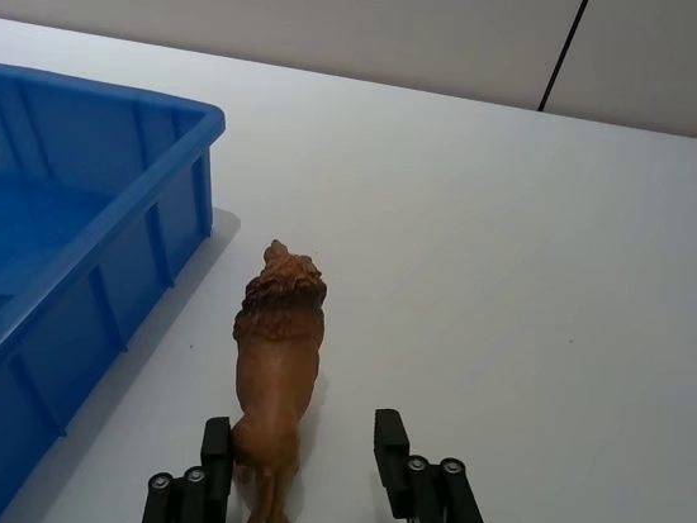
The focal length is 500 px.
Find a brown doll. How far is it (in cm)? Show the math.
Position in the image: (279, 329)
Edges: (238, 391), (308, 402)
Size in the image = √((308 - 238)² + (402 - 391)²) = 71 px
Physical size ≈ 2.5 cm
Depth = focal length × physical size / size in the image = 500 × 2.5 / 71 = 17.6 cm
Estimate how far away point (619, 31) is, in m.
0.41
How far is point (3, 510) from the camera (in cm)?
18.0
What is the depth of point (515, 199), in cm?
35.3
